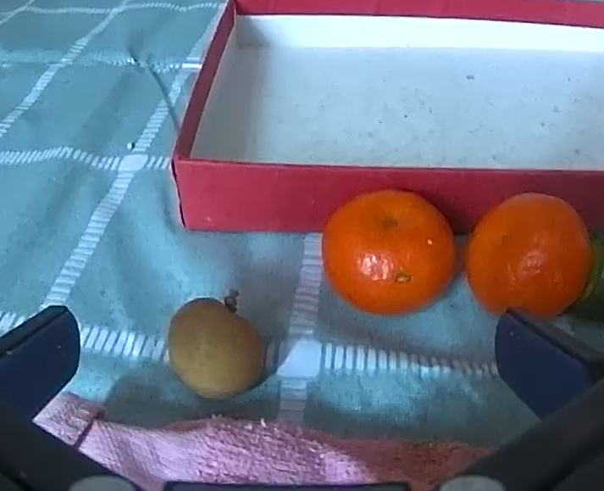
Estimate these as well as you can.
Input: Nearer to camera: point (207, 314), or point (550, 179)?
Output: Point (207, 314)
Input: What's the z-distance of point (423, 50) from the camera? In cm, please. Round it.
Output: Around 37 cm
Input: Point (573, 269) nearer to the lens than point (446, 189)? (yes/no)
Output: Yes
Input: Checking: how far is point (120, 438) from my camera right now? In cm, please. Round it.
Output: Around 16 cm
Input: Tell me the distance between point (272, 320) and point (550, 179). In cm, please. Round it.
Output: Around 11 cm
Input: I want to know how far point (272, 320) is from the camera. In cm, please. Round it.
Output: Around 21 cm
